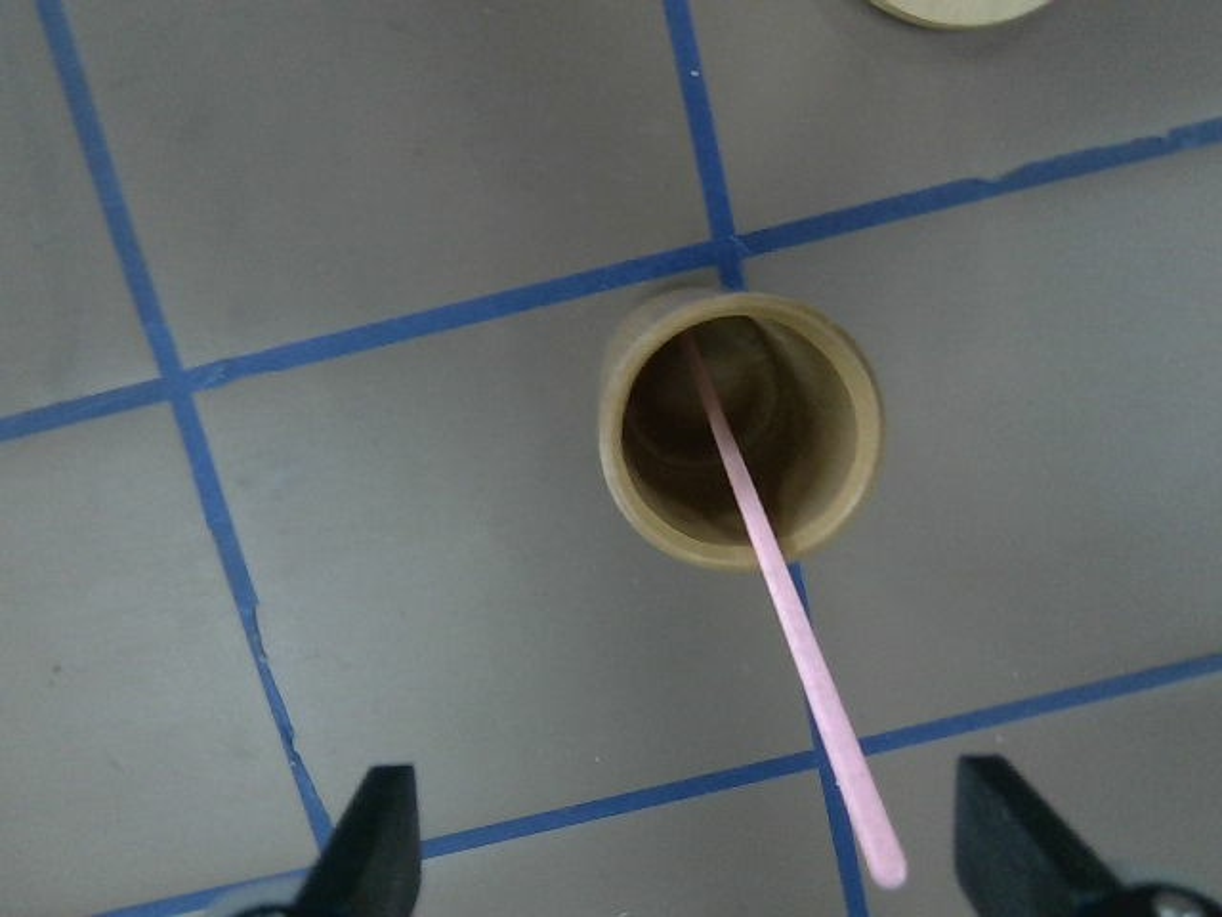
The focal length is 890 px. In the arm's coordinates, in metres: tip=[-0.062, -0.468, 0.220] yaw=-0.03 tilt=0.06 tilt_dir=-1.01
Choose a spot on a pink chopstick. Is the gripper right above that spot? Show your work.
Pink chopstick: pixel (871, 826)
Going straight down, the gripper lands at: (627, 508)
Offset right in the image ≈ 0.044 m
Offset up in the image ≈ -0.028 m
Image right, in the arm's axes = (cos(yaw), sin(yaw)) = (cos(-0.03), sin(-0.03)) = (1.000, -0.030)
Image up, in the arm's axes = (-sin(yaw), cos(yaw)) = (0.030, 1.000)
Move = offset right * image right + offset up * image up = 0.044 * (1.000, -0.030) + (-0.028) * (0.030, 1.000) = (0.043, -0.029) m
Goal = tip + move = (-0.062, -0.468) + (0.043, -0.029) = (-0.019, -0.497) m
Length of the move = sqrt(0.043^2 + (-0.029)^2) = 0.052 m
Lined up (within 0.02 m)? 0.052 >= 0.02, so no
